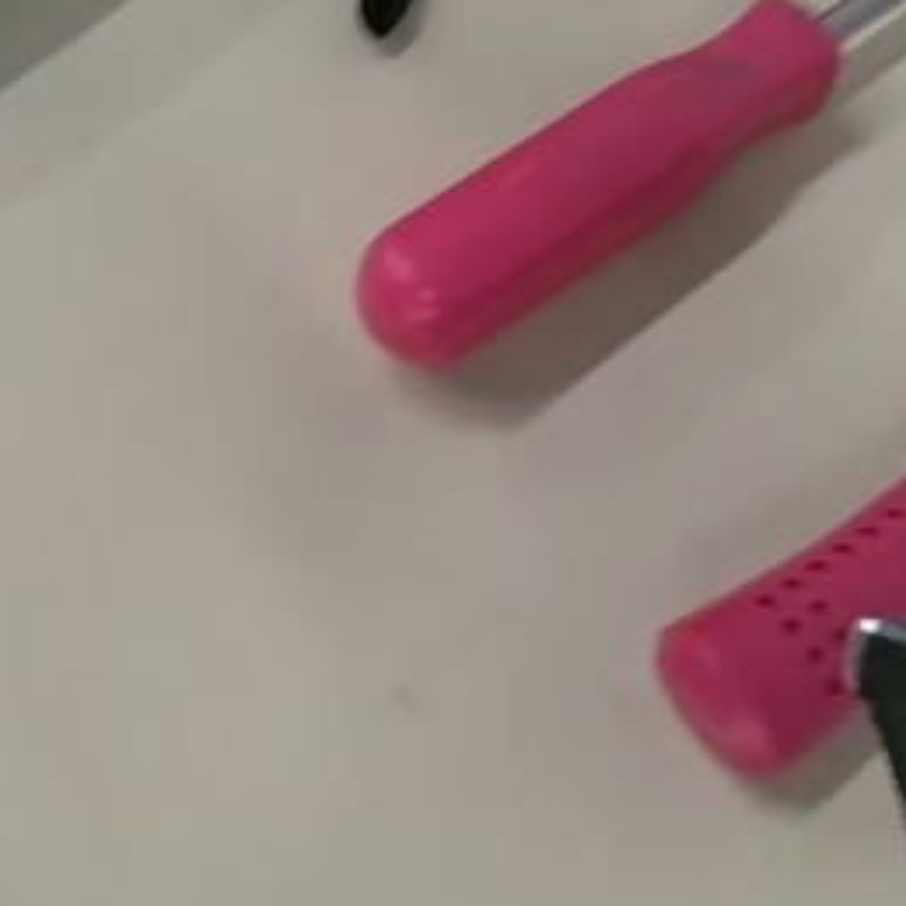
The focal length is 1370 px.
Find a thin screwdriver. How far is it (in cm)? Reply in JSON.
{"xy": [456, 274], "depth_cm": 19.4}
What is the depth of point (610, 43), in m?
0.23
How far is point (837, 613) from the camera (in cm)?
17.6
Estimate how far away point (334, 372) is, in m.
0.21
